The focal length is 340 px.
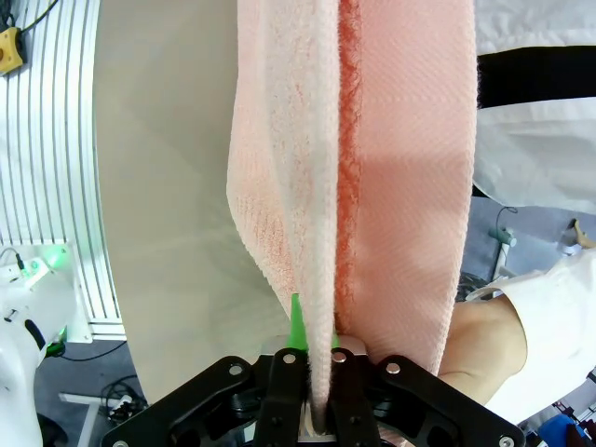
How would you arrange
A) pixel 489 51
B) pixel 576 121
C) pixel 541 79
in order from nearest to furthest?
pixel 576 121
pixel 541 79
pixel 489 51

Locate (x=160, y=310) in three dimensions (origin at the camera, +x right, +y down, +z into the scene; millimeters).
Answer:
(-228, 134, 511)

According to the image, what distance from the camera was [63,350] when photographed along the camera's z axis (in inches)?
23.90

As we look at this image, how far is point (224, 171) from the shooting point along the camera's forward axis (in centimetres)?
46.2

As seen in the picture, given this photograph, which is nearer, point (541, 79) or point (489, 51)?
point (541, 79)

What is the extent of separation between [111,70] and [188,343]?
0.45 metres

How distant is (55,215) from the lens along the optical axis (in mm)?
546

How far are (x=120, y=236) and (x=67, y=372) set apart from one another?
66.53 inches

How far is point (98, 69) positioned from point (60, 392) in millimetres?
2058

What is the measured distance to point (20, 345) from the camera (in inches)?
14.99

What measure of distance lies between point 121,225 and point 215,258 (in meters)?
0.15

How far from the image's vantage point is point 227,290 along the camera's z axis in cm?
52.4

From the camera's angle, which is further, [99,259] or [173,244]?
[99,259]

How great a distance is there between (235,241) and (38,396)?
84.48 inches

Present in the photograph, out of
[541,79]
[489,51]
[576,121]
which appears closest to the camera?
[576,121]

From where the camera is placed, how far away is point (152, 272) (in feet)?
1.60

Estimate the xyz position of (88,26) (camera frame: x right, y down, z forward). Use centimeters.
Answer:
(-39.0, -37.3, 45.2)

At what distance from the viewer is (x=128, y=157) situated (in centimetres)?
42.6

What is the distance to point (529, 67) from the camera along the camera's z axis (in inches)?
14.59

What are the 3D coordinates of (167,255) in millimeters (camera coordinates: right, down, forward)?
(-201, 40, 484)

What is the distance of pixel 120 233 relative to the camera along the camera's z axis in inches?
18.01

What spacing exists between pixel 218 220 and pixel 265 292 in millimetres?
144

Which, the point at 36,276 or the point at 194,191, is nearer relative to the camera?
the point at 194,191
